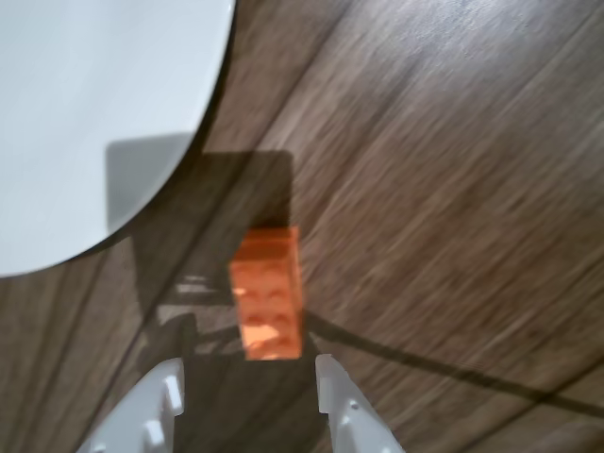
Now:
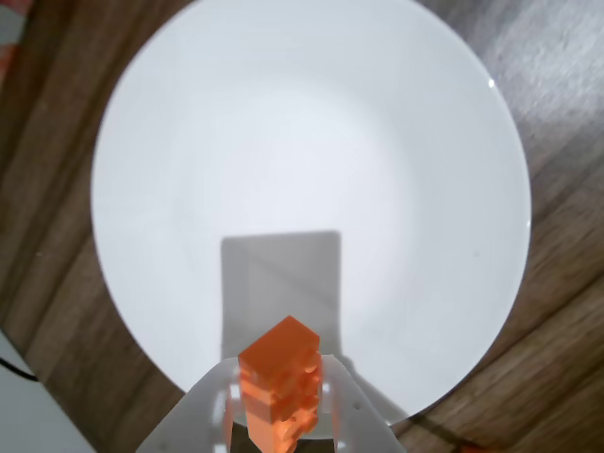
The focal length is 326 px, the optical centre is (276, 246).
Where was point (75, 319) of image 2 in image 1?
out of view
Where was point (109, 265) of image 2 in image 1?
out of view
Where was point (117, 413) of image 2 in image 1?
out of view
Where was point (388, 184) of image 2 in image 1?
out of view
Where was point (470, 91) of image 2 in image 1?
out of view
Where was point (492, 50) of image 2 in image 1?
out of view
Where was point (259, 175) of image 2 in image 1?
out of view
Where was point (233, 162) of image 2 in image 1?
out of view
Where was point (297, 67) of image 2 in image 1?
out of view
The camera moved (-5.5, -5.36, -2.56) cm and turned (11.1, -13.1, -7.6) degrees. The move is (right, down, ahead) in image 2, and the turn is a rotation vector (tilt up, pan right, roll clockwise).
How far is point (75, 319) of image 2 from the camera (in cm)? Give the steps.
Same point in image 1: out of view, so can't triangulate
Depth ≈ 21.9 cm
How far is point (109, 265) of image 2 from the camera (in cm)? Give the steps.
Same point in image 1: out of view, so can't triangulate
Depth ≈ 18.2 cm
